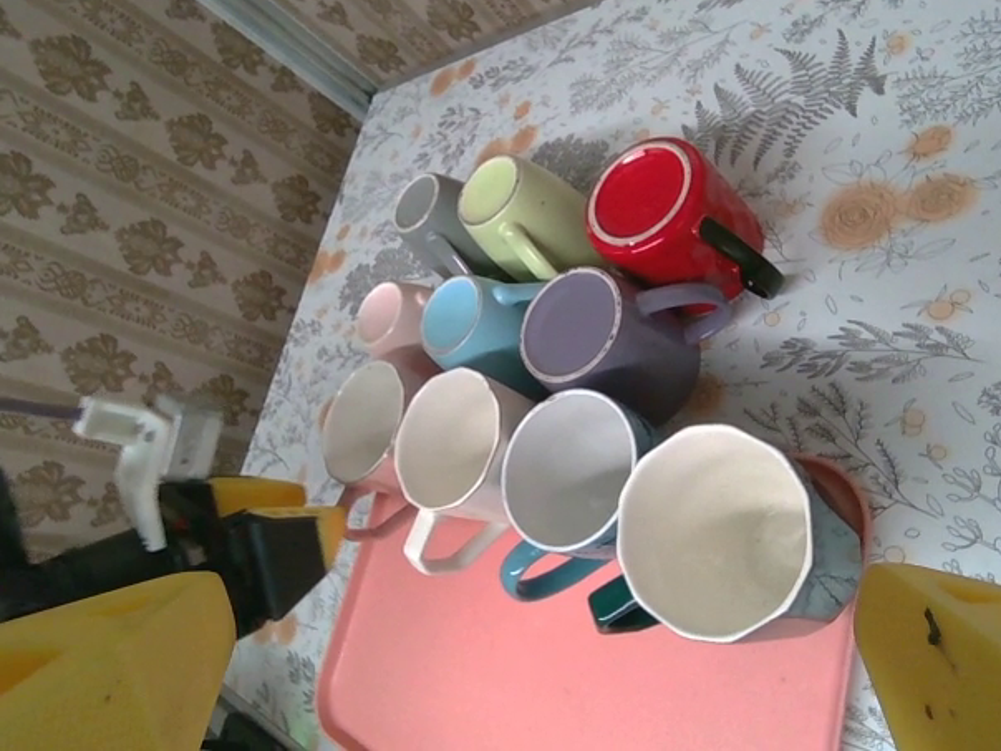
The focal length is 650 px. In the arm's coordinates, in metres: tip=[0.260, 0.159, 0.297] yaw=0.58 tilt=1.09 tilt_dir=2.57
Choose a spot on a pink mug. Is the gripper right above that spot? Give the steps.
Pink mug: pixel (367, 425)
Where the gripper would land: (927, 665)
Offset right in the image ≈ -0.294 m
Offset up in the image ≈ 0.165 m
Image right, in the arm's axes = (cos(yaw), sin(yaw)) = (cos(0.58), sin(0.58)) = (0.836, 0.548)
Image up, in the arm's axes = (-sin(yaw), cos(yaw)) = (-0.548, 0.836)
Move = offset right × image right + offset up × image up = -0.294 × (0.836, 0.548) + 0.165 × (-0.548, 0.836) = (-0.336, -0.023) m
Goal = tip + move = (0.260, 0.159) + (-0.336, -0.023) = (-0.076, 0.136) m
Length of the move = √((-0.336)² + (-0.023)²) = 0.337 m
Lined up (within 0.02 m)? 0.337 ≥ 0.02, so no
